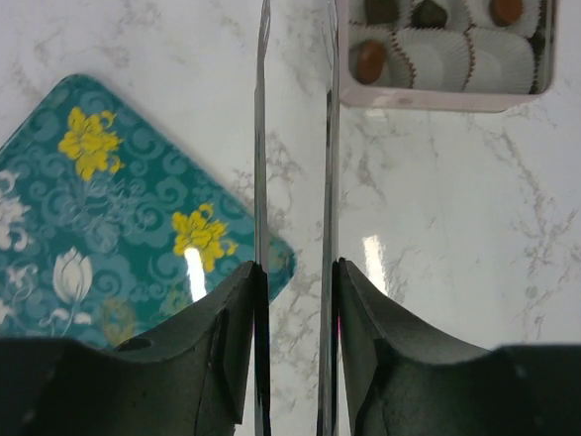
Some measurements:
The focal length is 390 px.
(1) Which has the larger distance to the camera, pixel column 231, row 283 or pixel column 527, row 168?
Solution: pixel column 527, row 168
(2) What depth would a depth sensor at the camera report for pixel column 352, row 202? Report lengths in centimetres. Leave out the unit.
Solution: 37.2
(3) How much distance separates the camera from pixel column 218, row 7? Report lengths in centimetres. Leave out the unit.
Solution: 35.7
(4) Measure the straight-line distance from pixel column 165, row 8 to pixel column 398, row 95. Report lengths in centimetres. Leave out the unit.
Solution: 22.4
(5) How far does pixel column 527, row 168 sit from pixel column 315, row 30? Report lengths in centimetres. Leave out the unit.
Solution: 24.9
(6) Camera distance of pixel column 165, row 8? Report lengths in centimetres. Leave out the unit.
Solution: 35.4
